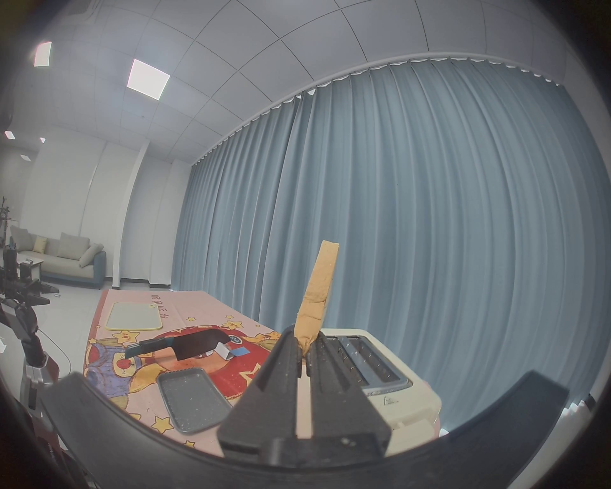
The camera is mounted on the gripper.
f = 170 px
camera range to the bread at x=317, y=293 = 8.9 cm
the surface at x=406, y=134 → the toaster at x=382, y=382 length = 126.3 cm
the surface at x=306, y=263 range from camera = 117.8 cm
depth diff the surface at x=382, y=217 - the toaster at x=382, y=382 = 75.6 cm
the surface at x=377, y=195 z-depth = 91.5 cm
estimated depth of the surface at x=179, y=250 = 284.3 cm
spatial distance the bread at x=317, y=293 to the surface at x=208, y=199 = 275.2 cm
